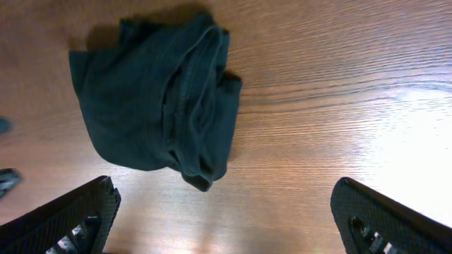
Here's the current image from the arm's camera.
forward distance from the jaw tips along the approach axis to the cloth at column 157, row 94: 13cm.
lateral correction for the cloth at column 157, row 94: Left: 6cm.
